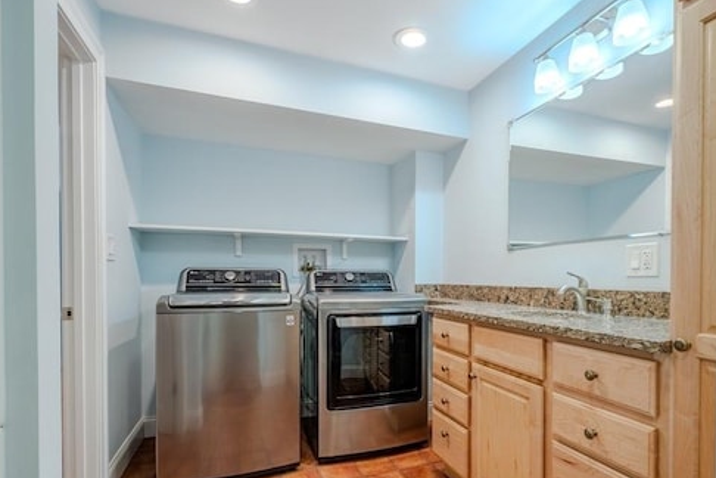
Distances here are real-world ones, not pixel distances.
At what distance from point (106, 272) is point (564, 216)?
88.8 inches

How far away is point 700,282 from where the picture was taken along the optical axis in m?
0.78

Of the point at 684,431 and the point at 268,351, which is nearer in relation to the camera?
the point at 684,431

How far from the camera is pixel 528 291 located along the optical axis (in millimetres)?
1904

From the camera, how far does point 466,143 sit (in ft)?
8.39

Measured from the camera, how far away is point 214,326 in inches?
74.5

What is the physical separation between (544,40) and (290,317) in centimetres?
203

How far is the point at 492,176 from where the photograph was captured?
2.27m

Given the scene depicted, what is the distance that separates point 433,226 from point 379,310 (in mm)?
954

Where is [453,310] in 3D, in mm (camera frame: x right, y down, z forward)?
(474, 352, 1731)

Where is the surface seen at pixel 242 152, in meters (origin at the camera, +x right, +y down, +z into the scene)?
(-0.83, -0.63, 2.82)

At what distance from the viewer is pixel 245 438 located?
1.90m

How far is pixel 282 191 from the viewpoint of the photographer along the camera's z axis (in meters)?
2.88

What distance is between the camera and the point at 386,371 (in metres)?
2.19

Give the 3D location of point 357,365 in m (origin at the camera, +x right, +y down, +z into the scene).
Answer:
(0.01, 0.76, 2.17)

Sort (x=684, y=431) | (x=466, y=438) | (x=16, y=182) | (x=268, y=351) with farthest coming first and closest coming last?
(x=268, y=351) → (x=466, y=438) → (x=684, y=431) → (x=16, y=182)

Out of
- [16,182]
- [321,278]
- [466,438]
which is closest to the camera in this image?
[16,182]

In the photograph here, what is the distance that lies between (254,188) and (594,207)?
2.23 meters

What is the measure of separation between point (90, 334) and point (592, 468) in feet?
6.70

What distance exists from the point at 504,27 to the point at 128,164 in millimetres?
2260

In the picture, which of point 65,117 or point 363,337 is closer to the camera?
point 65,117

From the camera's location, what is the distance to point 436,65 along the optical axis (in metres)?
2.27

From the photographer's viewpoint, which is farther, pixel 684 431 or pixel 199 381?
pixel 199 381
